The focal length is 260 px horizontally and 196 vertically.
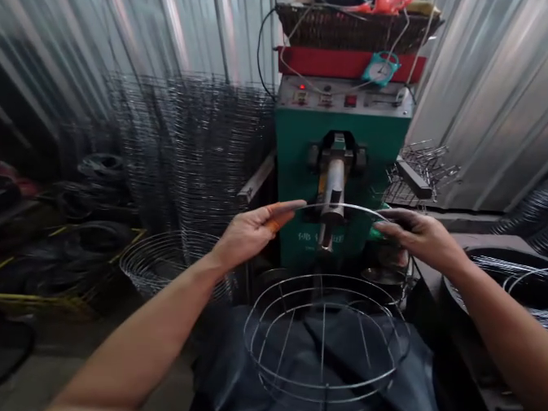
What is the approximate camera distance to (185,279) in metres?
0.300

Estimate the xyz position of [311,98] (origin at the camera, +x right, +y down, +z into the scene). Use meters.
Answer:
(0.098, -0.361, 0.661)

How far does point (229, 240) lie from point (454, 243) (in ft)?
0.842

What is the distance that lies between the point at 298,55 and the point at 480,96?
94.2cm

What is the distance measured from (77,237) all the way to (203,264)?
1164 millimetres

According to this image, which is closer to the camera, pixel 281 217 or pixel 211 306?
pixel 281 217

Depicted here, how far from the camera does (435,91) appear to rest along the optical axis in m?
1.046

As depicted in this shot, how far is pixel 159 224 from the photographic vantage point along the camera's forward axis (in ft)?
4.180

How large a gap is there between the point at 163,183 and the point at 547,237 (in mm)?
1631

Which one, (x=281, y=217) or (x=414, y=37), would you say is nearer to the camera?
(x=281, y=217)

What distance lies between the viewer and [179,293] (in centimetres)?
29.4

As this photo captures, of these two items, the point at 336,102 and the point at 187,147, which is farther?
the point at 187,147

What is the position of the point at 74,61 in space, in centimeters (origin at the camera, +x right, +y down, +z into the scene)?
(-82.6, -80.7, 127.5)

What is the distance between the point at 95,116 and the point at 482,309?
1786 mm

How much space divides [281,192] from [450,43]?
3.268 ft

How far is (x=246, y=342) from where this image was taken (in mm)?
526

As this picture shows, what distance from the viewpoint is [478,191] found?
1398 mm

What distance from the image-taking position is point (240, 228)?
1.036 feet

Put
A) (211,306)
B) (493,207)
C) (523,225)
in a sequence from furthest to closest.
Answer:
(493,207)
(523,225)
(211,306)

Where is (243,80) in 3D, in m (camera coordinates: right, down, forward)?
(-0.125, -0.719, 1.178)

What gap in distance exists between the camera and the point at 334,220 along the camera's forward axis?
91.7 cm

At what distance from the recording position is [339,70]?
632 millimetres

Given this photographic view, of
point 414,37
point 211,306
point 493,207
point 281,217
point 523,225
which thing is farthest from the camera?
point 493,207
